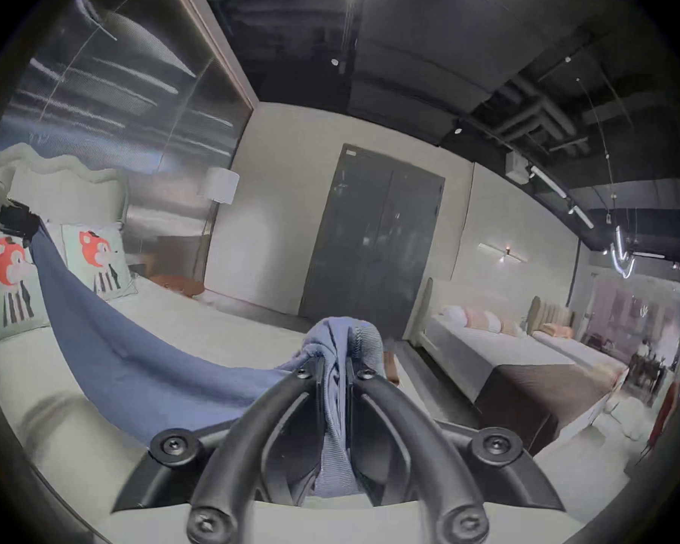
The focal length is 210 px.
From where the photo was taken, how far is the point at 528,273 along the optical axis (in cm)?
275.2

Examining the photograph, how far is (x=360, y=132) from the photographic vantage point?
95.30 inches

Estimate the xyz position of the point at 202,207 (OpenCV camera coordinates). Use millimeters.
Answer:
(-1600, -738, 2091)

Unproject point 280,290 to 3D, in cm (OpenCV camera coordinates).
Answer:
(-75.3, 23.4, 262.2)

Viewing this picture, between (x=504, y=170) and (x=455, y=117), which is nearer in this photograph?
(x=455, y=117)

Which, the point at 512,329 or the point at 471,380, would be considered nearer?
the point at 471,380

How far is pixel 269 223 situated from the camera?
8.223ft

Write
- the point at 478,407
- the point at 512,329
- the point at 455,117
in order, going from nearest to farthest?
the point at 478,407, the point at 455,117, the point at 512,329

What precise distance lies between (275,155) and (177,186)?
1.311 m

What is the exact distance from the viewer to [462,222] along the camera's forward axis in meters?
2.626

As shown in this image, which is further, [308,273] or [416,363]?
[308,273]

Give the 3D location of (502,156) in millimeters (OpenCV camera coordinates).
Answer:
(2680, -1895, 2527)

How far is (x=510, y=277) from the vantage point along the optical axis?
2748 millimetres

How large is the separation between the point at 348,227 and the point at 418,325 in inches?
61.35

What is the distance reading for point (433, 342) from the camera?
2.214 meters

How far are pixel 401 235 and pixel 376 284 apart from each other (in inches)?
28.07

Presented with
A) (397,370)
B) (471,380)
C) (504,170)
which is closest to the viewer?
(397,370)

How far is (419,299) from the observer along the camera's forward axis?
8.950 ft

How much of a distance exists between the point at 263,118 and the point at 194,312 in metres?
2.727

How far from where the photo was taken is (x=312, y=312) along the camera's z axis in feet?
8.870

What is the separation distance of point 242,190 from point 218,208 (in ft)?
1.350

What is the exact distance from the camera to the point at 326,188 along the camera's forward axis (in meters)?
2.496

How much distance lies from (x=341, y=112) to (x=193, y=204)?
86.38 inches
